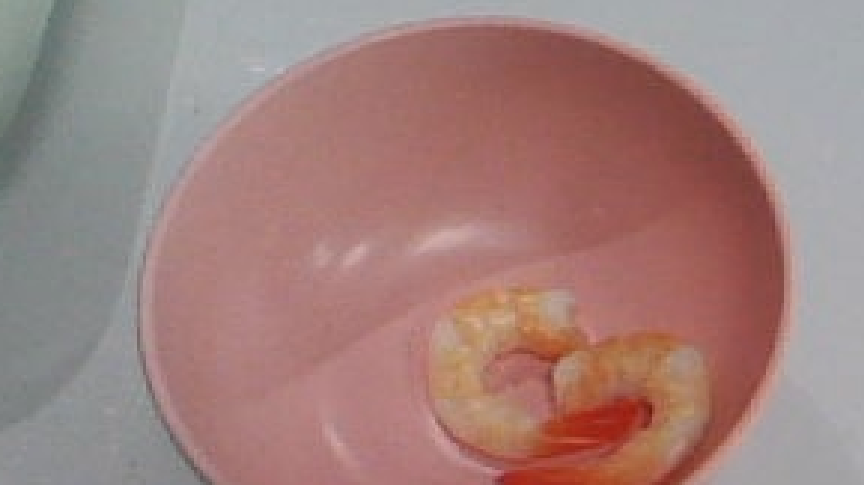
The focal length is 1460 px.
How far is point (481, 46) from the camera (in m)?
0.34
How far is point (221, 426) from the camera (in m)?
0.30
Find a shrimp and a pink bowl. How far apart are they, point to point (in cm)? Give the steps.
Shrimp: pixel (650, 367), depth ≈ 33.7 cm
Pink bowl: pixel (424, 165), depth ≈ 35.1 cm
Offset across the image ≈ 7.2 cm
Depth offset = 35.1 - 33.7 = 1.4 cm
Straight-line distance = √(offset across the image² + depth offset²) = √(7.2² + 1.4²) = 7.3 cm
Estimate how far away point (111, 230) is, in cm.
38.0
